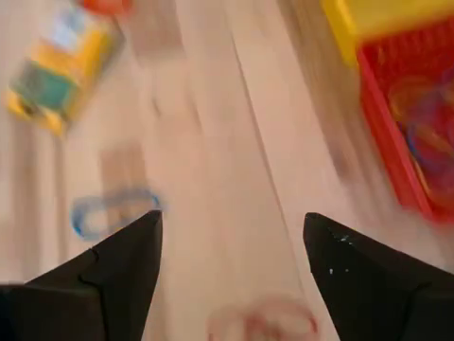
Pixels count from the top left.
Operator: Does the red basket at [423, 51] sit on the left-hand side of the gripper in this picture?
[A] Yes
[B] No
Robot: [B]
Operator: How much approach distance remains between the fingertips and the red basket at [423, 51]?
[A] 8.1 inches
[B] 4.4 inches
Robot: [B]
